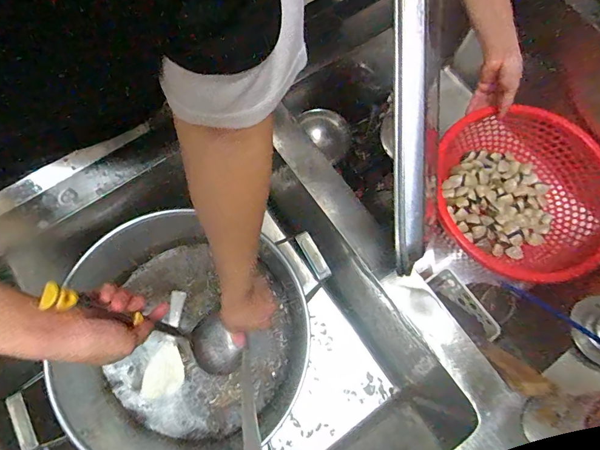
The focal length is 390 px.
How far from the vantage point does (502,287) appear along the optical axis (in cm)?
75.8

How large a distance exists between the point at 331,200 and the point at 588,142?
0.570 m

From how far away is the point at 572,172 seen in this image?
81.2cm

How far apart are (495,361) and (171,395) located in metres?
0.518

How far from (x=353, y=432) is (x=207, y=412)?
0.267m

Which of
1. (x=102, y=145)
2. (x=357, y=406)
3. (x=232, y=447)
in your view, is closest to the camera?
(x=102, y=145)

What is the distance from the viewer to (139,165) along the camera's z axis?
51.9 cm

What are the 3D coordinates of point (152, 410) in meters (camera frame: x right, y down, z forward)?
(-0.260, 0.326, 0.666)

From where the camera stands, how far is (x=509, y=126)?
0.826m

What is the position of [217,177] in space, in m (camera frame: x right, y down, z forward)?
(-0.077, -0.043, 0.355)

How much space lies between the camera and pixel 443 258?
823mm

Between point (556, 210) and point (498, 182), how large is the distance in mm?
132

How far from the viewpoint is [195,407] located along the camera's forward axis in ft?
2.202

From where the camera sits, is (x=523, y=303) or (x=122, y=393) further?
(x=523, y=303)

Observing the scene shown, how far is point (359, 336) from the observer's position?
0.743m

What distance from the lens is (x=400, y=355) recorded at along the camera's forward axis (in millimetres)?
630

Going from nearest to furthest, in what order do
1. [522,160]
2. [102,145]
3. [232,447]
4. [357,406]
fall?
[102,145]
[232,447]
[357,406]
[522,160]

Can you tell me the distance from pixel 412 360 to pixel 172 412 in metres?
0.416

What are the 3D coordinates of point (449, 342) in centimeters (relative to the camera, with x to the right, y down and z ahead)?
(18.2, 14.5, 49.3)

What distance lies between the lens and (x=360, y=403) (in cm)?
72.4

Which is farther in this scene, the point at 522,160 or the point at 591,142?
the point at 522,160

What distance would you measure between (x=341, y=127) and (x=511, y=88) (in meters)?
0.312
